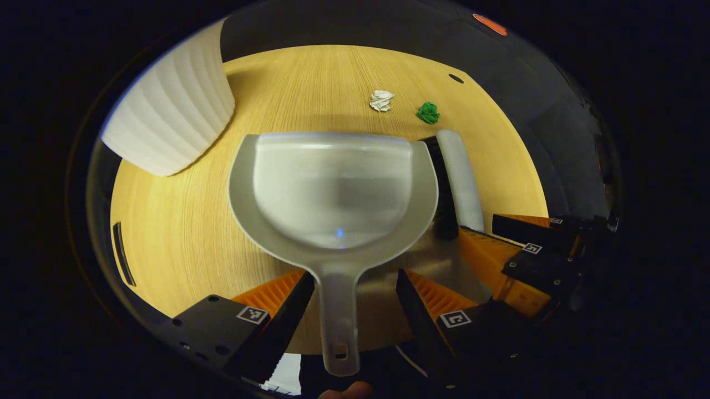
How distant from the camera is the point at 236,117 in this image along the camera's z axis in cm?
17.7

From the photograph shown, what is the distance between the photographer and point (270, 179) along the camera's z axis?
0.516 ft

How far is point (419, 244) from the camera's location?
0.174 m

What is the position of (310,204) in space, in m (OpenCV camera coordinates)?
(-0.041, 0.003, 0.160)

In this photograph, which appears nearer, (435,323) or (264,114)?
(435,323)

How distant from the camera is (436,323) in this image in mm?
65

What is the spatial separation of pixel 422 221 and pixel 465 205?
53 millimetres

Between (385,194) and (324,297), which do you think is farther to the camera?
(385,194)

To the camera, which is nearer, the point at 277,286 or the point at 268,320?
the point at 268,320

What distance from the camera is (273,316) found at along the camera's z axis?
0.070 m

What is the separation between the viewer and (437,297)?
0.299 ft

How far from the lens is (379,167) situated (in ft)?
0.574

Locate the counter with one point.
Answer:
(183, 233)

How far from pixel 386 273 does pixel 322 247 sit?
7.0 centimetres

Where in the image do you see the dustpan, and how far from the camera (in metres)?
[333,188], 0.166 metres

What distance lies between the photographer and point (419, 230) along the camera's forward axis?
13.4 cm

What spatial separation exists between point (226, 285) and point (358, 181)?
19.0cm

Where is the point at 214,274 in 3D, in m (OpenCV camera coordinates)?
(-0.152, 0.090, 0.132)

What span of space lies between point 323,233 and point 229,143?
0.171m
